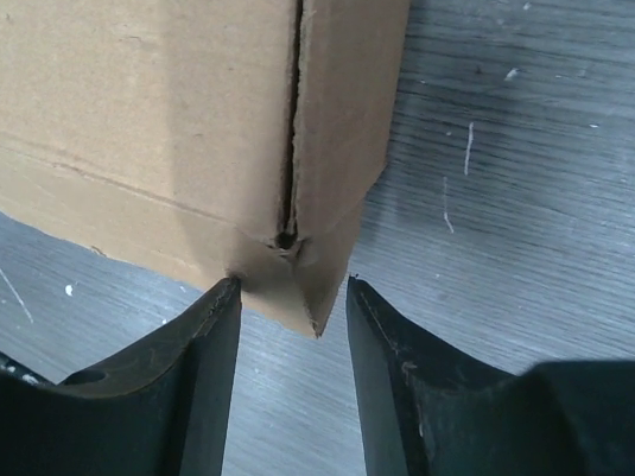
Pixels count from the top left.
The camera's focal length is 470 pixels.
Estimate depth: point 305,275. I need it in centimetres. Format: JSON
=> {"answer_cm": 13.3}
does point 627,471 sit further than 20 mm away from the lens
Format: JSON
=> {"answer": true}
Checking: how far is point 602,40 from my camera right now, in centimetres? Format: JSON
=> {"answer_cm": 12.2}
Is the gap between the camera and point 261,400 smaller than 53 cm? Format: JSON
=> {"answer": true}
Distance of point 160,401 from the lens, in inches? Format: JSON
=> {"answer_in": 2.6}
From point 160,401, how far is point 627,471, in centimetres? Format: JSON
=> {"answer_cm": 5.5}
